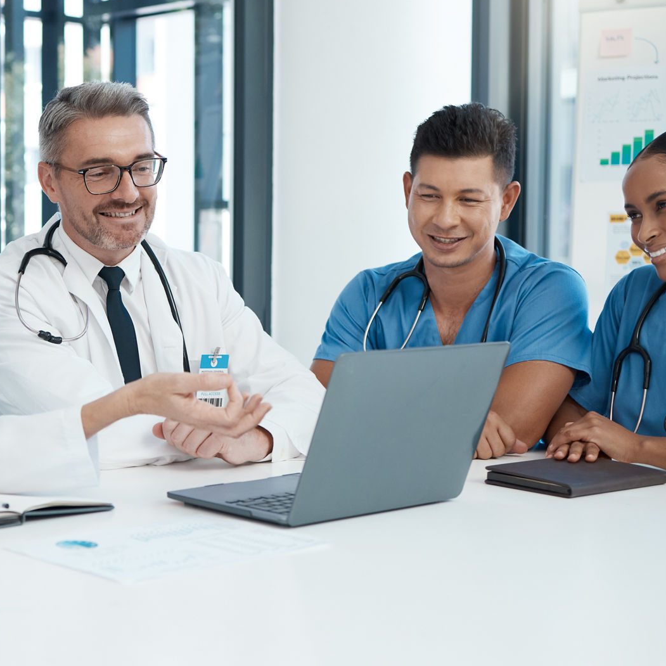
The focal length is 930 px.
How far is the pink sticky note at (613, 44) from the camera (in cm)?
320.3
